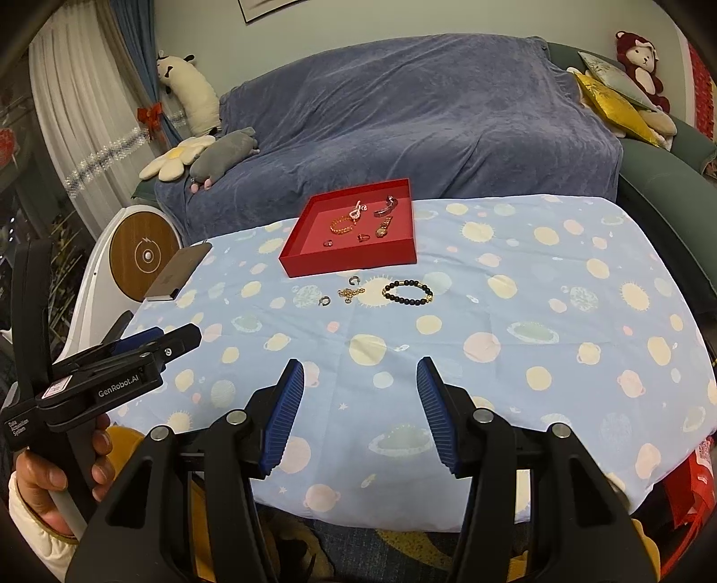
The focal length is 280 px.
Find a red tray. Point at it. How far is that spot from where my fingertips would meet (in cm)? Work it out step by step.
Where the fingertips would meet: pixel (361, 367), depth ~ 12.9 cm
Red tray: pixel (348, 265), depth ~ 47.3 cm
Forward = object depth - fingertip depth = 47.3 - 12.9 = 34.4 cm
Right of the fingertips ~ -1.9 cm
Down from the fingertips ~ -8.1 cm
Total distance = sqrt(forward**2 + right**2 + down**2) = sqrt(34.4**2 + (-1.9)**2 + (-8.1)**2) = 35.4 cm
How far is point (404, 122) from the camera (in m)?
1.073
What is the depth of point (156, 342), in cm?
14.3
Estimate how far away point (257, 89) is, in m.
1.300
